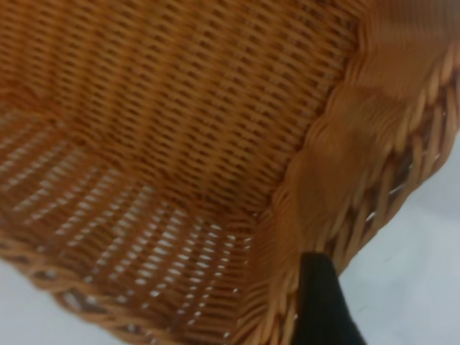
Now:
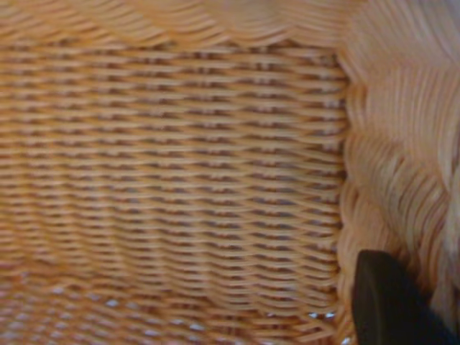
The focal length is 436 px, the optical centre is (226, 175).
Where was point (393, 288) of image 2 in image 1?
on the gripper
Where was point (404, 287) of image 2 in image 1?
on the gripper
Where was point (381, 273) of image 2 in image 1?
on the gripper
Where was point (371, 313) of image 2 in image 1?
on the gripper
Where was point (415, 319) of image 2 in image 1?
on the gripper
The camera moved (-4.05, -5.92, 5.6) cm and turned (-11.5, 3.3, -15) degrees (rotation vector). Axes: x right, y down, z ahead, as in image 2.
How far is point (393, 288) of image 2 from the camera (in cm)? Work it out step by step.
Match in image 1: it moves with the camera, so can't triangulate
Depth by eye ≈ 10.3 cm
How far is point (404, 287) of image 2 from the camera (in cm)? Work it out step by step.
Match in image 1: it moves with the camera, so can't triangulate
Depth by eye ≈ 10.4 cm
